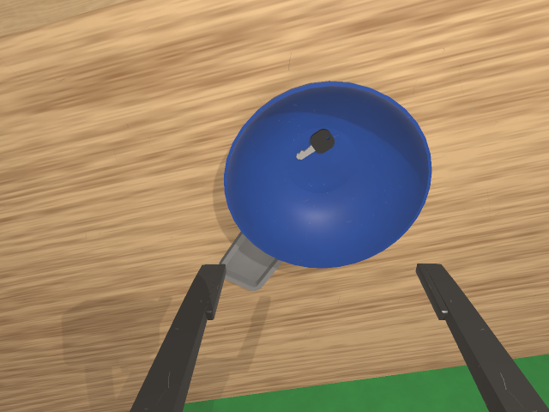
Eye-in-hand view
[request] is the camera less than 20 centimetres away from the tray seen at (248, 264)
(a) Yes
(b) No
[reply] b
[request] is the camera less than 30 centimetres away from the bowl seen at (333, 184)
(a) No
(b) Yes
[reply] a
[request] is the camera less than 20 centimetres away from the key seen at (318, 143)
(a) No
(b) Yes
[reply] a
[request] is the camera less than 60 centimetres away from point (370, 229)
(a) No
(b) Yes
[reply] b
